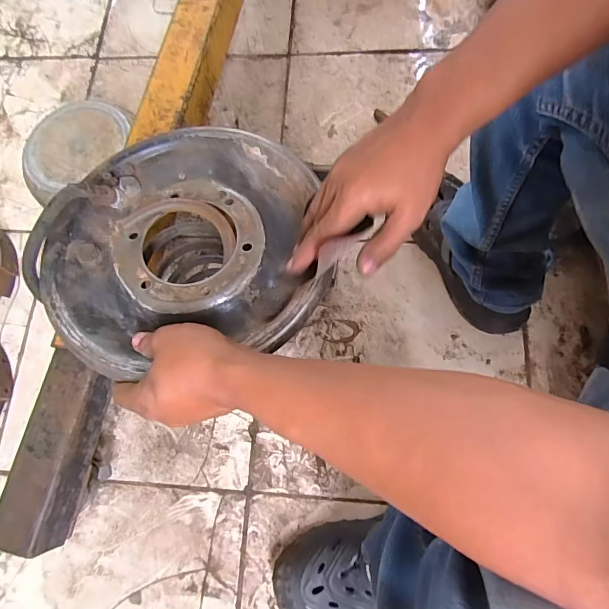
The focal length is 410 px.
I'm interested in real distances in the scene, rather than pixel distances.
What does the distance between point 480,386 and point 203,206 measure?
297 millimetres

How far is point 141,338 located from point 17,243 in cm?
54.3

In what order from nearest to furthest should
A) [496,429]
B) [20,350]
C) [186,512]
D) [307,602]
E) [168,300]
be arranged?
[496,429]
[168,300]
[307,602]
[186,512]
[20,350]

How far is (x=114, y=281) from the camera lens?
15.01 inches

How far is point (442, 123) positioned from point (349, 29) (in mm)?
685

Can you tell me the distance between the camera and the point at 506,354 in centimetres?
62.8

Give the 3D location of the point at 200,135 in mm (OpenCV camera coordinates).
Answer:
(-109, -177, 434)

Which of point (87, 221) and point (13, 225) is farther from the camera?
point (13, 225)

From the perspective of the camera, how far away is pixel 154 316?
14.67 inches

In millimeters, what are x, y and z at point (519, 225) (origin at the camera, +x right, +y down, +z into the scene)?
(251, -92, 481)

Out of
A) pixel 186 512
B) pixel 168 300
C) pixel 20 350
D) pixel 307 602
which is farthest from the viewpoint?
pixel 20 350

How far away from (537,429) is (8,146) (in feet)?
3.162

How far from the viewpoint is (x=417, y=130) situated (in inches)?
11.40

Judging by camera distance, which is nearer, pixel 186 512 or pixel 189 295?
pixel 189 295

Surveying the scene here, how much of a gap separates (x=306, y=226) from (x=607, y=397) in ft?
0.851

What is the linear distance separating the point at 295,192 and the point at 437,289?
351 millimetres

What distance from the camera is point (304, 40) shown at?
82.6 centimetres

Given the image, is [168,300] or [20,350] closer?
[168,300]

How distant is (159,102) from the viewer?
1.956 ft

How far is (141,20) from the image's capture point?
0.858 m

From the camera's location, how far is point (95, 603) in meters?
0.568

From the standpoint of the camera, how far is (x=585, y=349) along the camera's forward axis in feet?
2.013

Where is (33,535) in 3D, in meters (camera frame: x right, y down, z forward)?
(-0.295, 0.251, 0.449)
